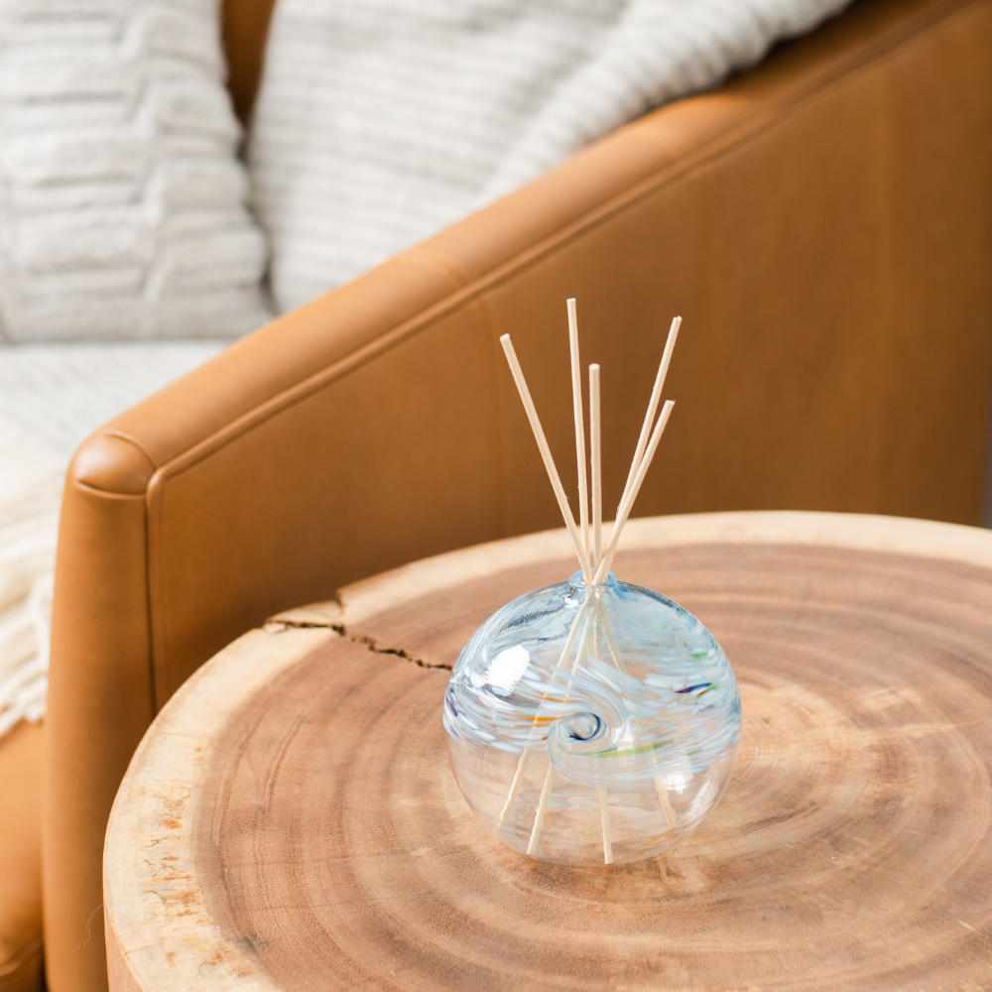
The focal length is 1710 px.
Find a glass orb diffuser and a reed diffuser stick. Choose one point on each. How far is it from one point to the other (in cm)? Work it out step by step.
Glass orb diffuser: pixel (591, 684), depth ≈ 57.9 cm
Reed diffuser stick: pixel (581, 533), depth ≈ 61.2 cm
Gap in the image plane ≈ 5.1 cm
Depth gap = 61.2 - 57.9 = 3.3 cm
Distance = √(gap in the image plane² + depth gap²) = √(5.1² + 3.3²) = 6.1 cm
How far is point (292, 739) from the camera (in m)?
0.672
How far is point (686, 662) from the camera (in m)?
0.588
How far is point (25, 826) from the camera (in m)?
0.803
